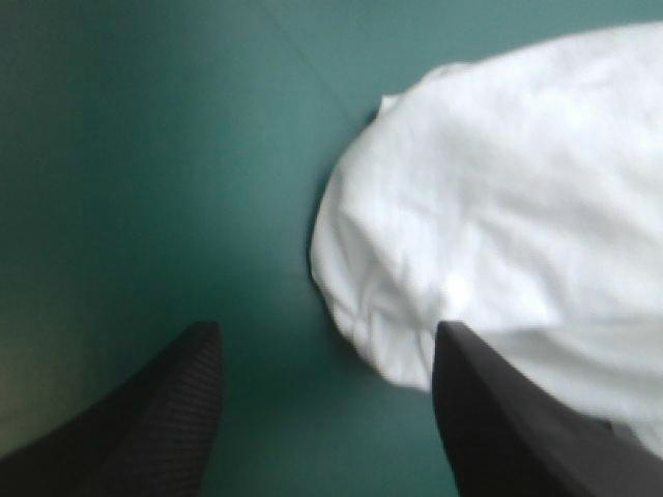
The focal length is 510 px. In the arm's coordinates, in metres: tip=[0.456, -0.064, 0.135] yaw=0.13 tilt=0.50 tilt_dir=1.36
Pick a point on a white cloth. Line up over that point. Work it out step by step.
White cloth: pixel (495, 202)
Spot straight below the gripper: (304, 334)
Offset right in the image ≈ 0.059 m
Offset up in the image ≈ 0.041 m
Image right, in the arm's axes = (cos(yaw), sin(yaw)) = (cos(0.13), sin(0.13)) = (0.992, 0.130)
Image up, in the arm's axes = (-sin(yaw), cos(yaw)) = (-0.130, 0.992)
Move = offset right × image right + offset up × image up = 0.059 × (0.992, 0.130) + 0.041 × (-0.130, 0.992) = (0.053, 0.048) m
New position = tip + move = (0.456, -0.064) + (0.053, 0.048) = (0.509, -0.016) m
Distance to move = √(0.053² + 0.048²) = 0.072 m
Lined up before moving (within 0.02 m)? 0.072 ≥ 0.02, so no
